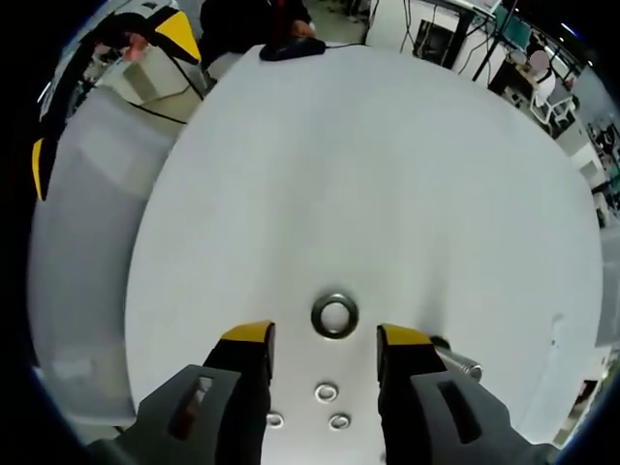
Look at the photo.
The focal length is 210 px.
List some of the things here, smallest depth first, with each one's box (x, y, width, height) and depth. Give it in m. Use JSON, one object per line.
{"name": "small metal nut", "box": [314, 383, 25, 21], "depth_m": 0.127}
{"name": "large metal ring", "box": [311, 294, 47, 46], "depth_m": 0.146}

